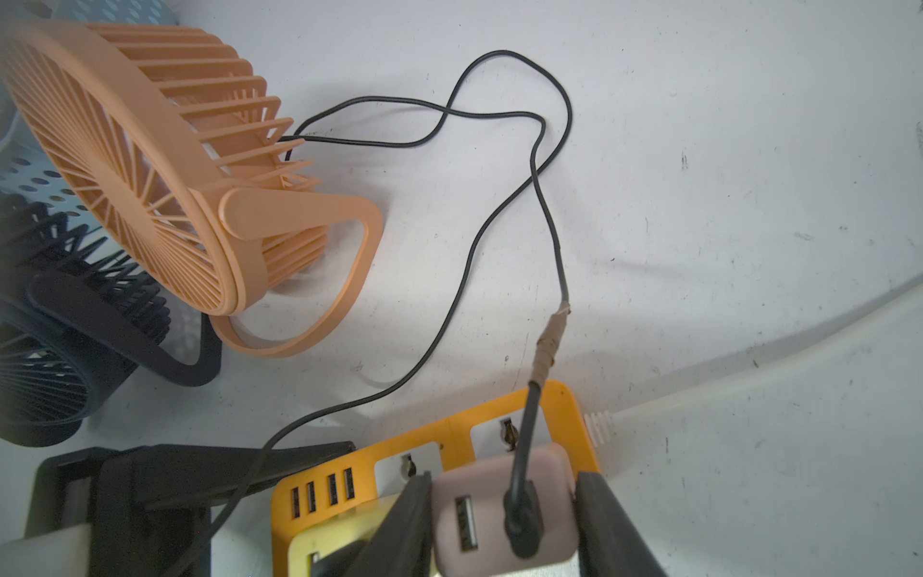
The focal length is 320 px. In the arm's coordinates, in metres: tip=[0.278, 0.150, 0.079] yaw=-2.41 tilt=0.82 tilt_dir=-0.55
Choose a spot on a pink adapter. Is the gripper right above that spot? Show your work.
Pink adapter: pixel (548, 474)
Where the gripper would land: (495, 486)
Offset right in the picture ≈ 0.017 m
Offset up in the picture ≈ 0.006 m
Picture right, in the arm's axes = (cos(yaw), sin(yaw)) = (cos(-2.41), sin(-2.41)) = (-0.744, -0.668)
Picture up, in the arm's axes = (-sin(yaw), cos(yaw)) = (0.668, -0.744)
Move = offset right * picture right + offset up * picture up = 0.017 * (-0.744, -0.668) + 0.006 * (0.668, -0.744) = (-0.009, -0.016) m
New position = tip + move = (0.278, 0.150) + (-0.009, -0.016) = (0.269, 0.134) m
Length of the move = sqrt((-0.009)^2 + (-0.016)^2) = 0.018 m
Lined up (within 0.02 m)? 0.018 < 0.02, so yes
